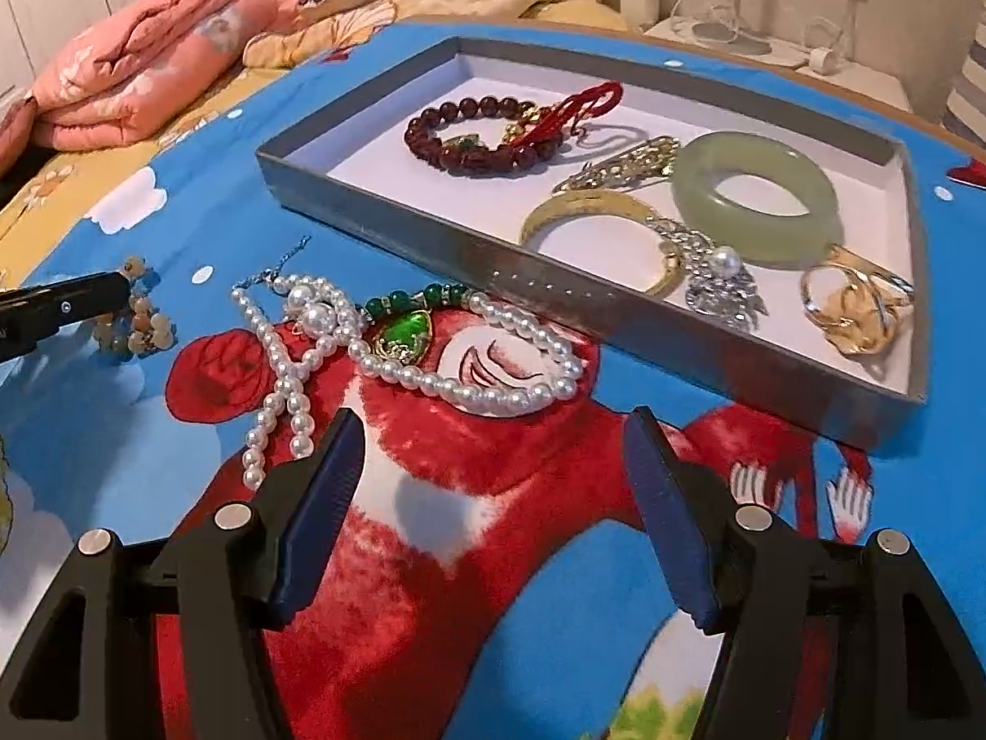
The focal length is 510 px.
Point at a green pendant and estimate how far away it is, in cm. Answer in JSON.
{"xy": [405, 338], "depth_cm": 17.1}
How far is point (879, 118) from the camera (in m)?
0.252
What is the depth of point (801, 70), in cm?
66.3
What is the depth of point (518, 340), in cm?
17.2
